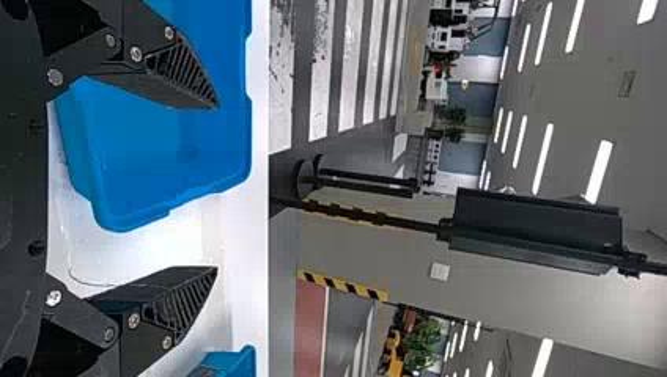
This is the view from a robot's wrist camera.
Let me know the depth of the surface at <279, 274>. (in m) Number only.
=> 2.65
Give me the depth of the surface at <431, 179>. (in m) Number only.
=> 11.60
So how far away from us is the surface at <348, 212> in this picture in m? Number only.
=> 1.83
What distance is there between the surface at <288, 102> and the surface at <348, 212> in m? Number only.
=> 0.98
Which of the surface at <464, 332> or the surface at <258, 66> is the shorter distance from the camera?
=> surface at <258, 66>
